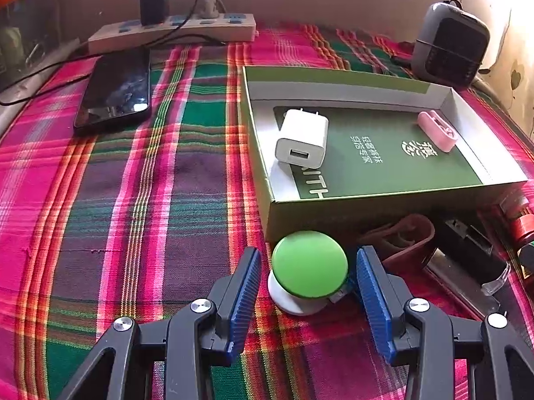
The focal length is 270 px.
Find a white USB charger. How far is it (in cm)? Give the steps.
Pixel: (301, 143)
Edge pixels: (279, 133), (326, 144)
Size in the image = √((326 − 279)² + (144 − 133)²) = 48 px
Actual size ≈ 3.2 cm
Depth = focal length × actual size / size in the image = 270 × 3.2 / 48 = 18.0 cm
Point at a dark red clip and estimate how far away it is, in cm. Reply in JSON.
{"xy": [400, 237], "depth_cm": 15.4}
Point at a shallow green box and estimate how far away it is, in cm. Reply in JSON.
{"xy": [396, 202], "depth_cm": 14.6}
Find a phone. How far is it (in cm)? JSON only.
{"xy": [116, 92], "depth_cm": 19.9}
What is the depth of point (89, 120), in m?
0.169
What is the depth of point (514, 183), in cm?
18.6
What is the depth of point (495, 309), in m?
0.131
